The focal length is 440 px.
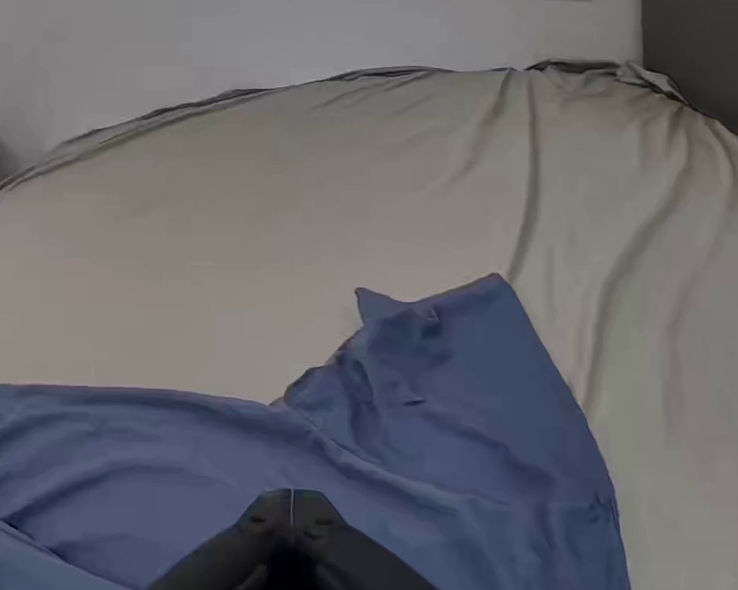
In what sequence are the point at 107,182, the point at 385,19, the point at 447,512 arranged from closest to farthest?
1. the point at 447,512
2. the point at 107,182
3. the point at 385,19

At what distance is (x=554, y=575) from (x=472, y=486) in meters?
0.077

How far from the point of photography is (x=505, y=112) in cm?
79.1

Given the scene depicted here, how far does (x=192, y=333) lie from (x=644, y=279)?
0.446 meters

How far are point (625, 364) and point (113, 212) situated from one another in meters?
0.751

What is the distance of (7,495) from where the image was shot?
249mm

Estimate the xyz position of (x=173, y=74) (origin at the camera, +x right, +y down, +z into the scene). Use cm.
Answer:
(-57.4, -69.3, 115.4)

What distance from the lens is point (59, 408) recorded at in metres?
0.319

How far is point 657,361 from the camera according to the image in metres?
0.314

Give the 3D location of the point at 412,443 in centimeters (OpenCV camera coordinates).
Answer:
(3.1, 9.9, 28.4)

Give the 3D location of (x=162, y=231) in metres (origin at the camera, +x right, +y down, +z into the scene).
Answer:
(-0.287, -0.093, 0.566)

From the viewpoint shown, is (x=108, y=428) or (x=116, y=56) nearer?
(x=108, y=428)

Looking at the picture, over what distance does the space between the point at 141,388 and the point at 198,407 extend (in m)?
0.065

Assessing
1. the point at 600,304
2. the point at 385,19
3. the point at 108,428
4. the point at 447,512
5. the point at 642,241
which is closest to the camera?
the point at 447,512

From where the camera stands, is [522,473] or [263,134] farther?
[263,134]

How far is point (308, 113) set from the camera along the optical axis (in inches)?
35.90

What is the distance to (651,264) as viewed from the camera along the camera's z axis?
1.327ft

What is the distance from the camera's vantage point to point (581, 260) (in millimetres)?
418

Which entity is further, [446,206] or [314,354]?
[446,206]

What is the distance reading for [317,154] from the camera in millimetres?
702

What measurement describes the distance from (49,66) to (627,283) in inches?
65.75

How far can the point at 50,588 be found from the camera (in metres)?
0.194

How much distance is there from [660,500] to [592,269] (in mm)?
236
